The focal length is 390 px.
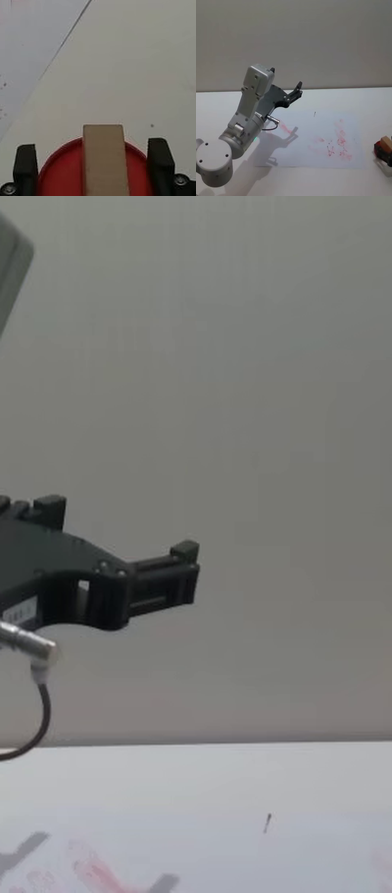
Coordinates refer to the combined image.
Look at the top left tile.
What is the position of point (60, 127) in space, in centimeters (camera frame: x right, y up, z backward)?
(-2.3, -1.7, -23.7)

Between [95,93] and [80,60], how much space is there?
0.087 feet

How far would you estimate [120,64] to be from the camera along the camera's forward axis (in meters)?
0.259

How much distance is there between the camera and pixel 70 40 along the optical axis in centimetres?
26.4

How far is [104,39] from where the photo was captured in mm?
266

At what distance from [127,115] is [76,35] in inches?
2.63

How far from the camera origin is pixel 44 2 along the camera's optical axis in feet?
0.905

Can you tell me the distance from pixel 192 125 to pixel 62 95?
0.274 feet

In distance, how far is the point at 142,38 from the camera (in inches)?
10.60

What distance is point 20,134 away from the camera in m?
0.233

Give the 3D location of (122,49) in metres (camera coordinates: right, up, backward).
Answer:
(0.017, 0.034, -0.264)

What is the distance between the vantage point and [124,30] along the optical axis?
27.1cm

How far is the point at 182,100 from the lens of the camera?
0.821 feet

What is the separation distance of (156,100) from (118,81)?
0.089ft
